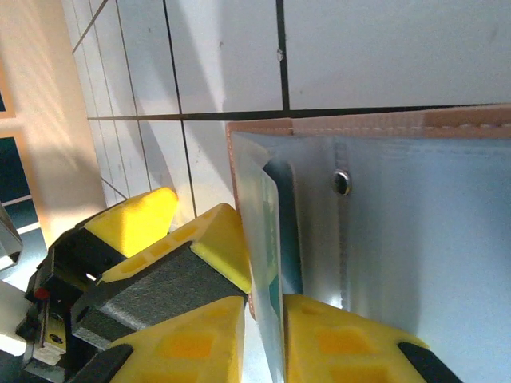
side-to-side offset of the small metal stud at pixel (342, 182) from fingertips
Around 2.2 centimeters to the right.

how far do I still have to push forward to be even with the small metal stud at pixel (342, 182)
About 1.1 centimeters, forward only.

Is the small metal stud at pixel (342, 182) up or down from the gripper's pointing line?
It's up in the gripper's frame.

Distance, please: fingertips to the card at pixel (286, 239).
Distance is 2.4 centimeters.

